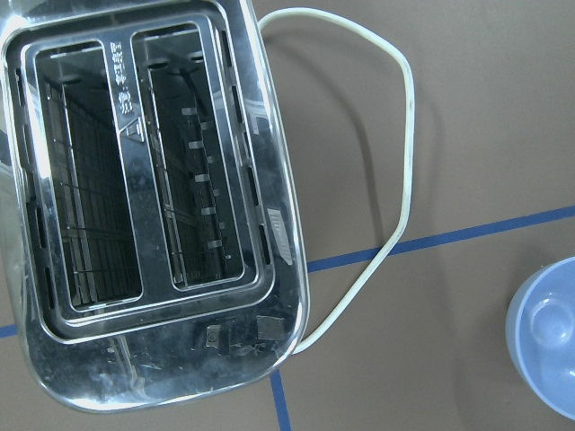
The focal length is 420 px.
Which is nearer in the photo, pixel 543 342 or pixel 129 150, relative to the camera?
pixel 129 150

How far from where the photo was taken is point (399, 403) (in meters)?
0.379

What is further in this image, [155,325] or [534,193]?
[534,193]

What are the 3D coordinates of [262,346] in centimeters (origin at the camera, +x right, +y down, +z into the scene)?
(-1.3, 6.6, 21.4)

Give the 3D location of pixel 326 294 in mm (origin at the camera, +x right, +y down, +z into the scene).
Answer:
(36, 72, 388)

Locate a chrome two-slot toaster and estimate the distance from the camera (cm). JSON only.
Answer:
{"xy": [154, 206], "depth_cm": 22.1}

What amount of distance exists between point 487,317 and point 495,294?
0.024m

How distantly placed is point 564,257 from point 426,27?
0.877 feet

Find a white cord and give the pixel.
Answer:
(408, 162)

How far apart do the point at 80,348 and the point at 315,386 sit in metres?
0.230

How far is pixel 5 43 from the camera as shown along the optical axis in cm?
22.4

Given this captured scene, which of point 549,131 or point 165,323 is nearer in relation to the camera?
point 165,323

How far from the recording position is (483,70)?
42.6 centimetres

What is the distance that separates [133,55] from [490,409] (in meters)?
0.408

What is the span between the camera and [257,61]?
0.224 m

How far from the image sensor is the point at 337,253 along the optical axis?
0.391m

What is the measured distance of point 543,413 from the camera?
382 millimetres

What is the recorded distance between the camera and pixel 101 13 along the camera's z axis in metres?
0.226

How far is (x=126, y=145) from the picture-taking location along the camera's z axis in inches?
8.77
